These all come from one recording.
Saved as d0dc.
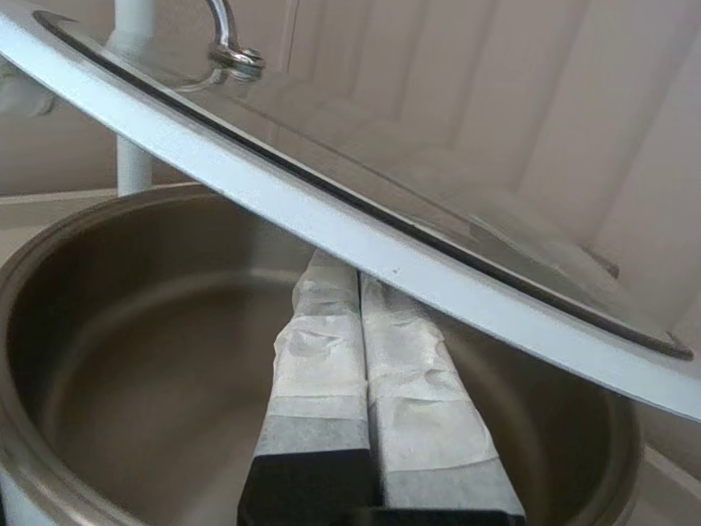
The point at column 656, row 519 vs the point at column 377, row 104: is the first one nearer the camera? Yes
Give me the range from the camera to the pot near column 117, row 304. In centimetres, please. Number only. 34.3
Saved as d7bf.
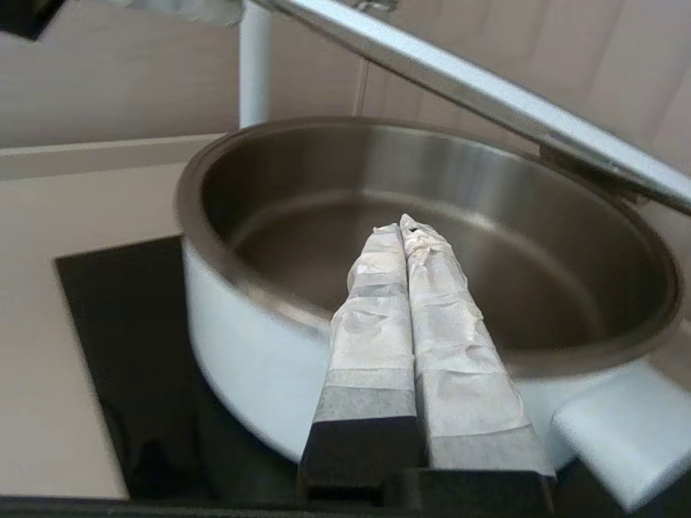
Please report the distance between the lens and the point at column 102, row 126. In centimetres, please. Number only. 57.0
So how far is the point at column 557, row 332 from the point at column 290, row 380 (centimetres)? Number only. 22.7
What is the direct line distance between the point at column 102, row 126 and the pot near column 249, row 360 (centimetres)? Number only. 46.6
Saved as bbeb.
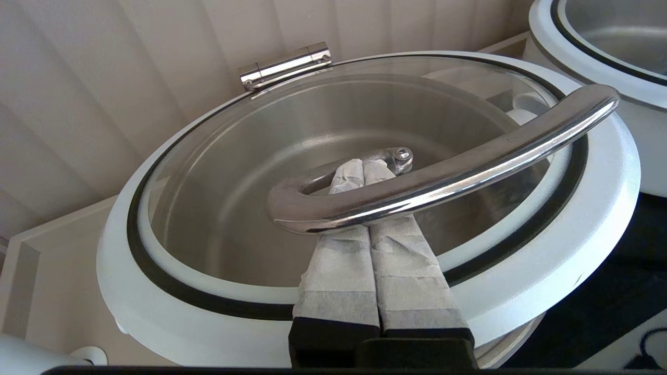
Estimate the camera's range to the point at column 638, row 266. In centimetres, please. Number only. 33.8
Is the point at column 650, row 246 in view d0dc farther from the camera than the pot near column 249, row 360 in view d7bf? Yes
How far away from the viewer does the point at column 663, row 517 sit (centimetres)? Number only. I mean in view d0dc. 37.0
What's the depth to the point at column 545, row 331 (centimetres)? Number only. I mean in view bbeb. 30.7
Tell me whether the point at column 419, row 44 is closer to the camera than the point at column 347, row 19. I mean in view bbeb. No
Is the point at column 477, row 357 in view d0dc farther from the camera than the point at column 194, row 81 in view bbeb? No
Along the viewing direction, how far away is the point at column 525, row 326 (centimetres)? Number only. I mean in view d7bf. 36.1
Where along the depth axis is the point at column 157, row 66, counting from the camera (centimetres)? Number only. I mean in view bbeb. 39.6
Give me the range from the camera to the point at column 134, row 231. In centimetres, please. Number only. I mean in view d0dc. 34.5
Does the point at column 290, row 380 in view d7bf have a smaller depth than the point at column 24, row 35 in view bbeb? Yes
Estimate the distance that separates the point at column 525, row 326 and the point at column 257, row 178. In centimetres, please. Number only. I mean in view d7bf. 25.2
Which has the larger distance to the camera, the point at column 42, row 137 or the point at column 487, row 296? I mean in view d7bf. point at column 42, row 137
